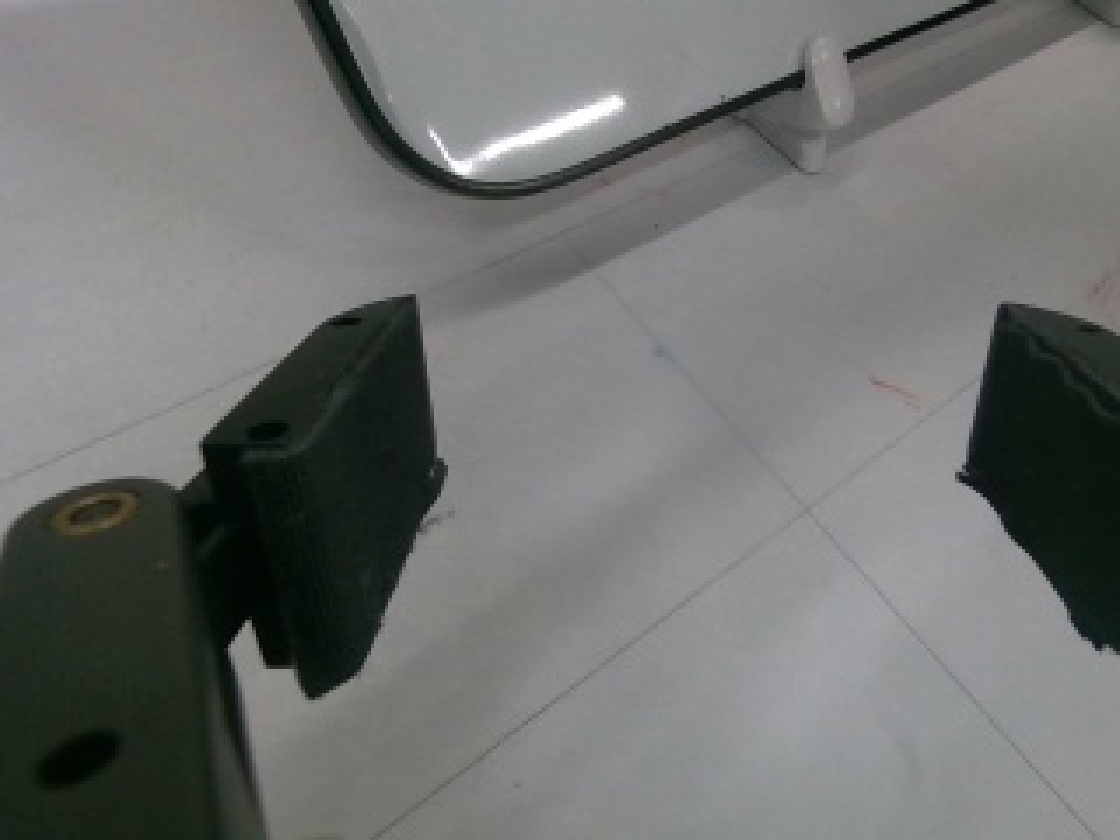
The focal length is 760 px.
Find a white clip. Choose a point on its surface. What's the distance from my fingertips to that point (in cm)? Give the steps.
Where the fingertips would meet: at (691, 387), depth: about 10.8 cm
White clip: at (803, 113), depth: about 20.4 cm
Ahead = object depth - fingertip depth = 20.4 - 10.8 = 9.6 cm
Right of the fingertips: about 3.4 cm
Down from the fingertips: about -7.8 cm
Total distance = sqrt(ahead^2 + right^2 + down^2) = sqrt(9.6^2 + 3.4^2 + (-7.8)^2) = 12.8 cm
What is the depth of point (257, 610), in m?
0.08
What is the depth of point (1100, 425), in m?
0.08
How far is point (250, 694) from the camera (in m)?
0.13
